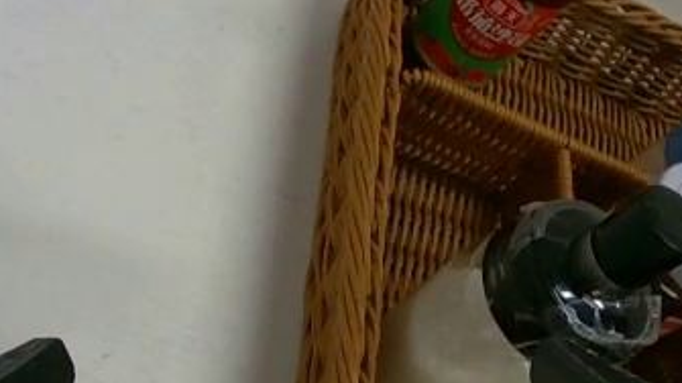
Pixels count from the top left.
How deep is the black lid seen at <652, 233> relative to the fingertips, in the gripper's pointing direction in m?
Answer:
0.072
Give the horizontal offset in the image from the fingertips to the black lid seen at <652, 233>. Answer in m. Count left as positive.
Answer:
-0.100
